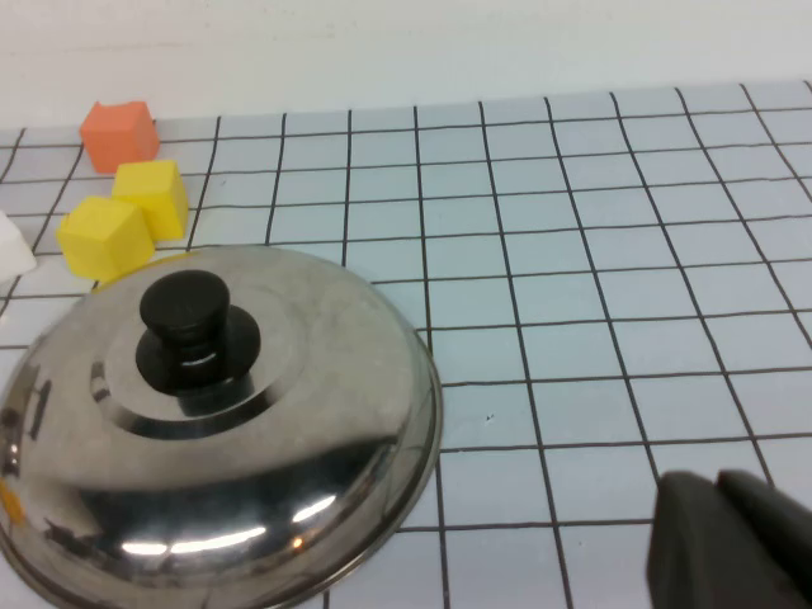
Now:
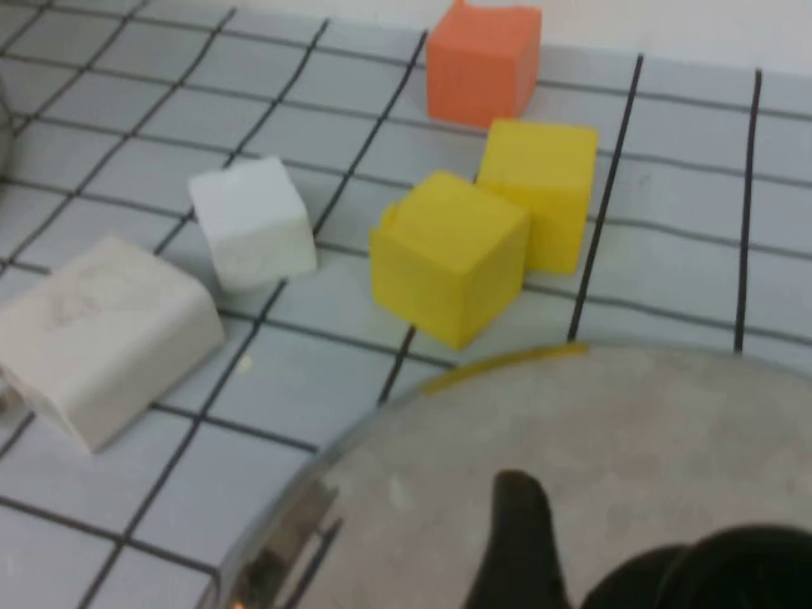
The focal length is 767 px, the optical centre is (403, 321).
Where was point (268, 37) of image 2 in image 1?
out of view
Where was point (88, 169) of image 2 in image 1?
out of view
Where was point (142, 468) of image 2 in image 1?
out of view
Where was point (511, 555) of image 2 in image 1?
on the gripper
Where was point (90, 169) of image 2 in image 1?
out of view
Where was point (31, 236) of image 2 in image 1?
out of view
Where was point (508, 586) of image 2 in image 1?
on the gripper
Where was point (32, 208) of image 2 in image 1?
out of view
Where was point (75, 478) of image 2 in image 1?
out of view
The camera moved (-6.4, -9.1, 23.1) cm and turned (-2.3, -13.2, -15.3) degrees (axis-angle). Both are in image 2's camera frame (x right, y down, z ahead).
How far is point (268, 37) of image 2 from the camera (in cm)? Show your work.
Match in image 1: out of view, so can't triangulate
Depth by eye ≈ 39.7 cm
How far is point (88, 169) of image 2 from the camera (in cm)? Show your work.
Match in image 1: out of view, so can't triangulate
Depth by eye ≈ 32.5 cm
